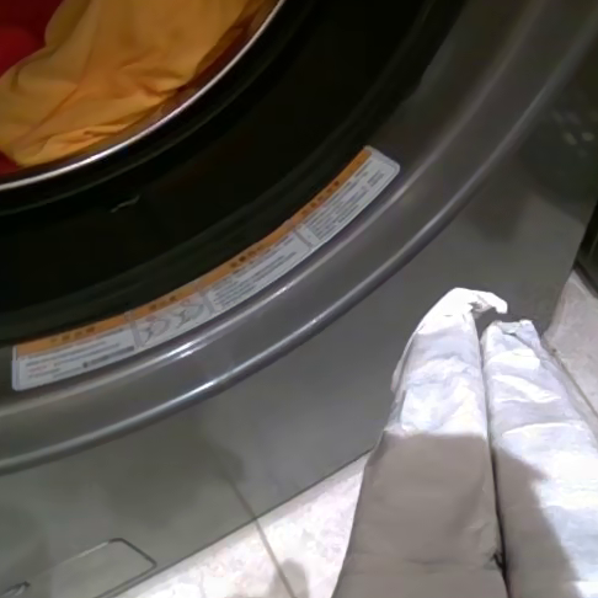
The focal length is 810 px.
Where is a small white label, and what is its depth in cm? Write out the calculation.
Position in the image: (51, 359)
Endpoints: (16, 389), (397, 173)
Apparent size = sqrt((397 - 16)**2 + (389 - 173)**2) = 438 px
True size ~ 23.7 cm
Distance = focal length * true size / apparent size = 810 * 23.7 / 438 = 43.8 cm
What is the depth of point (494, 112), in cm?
44.8
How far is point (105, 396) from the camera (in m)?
0.444
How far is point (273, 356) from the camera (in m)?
0.484
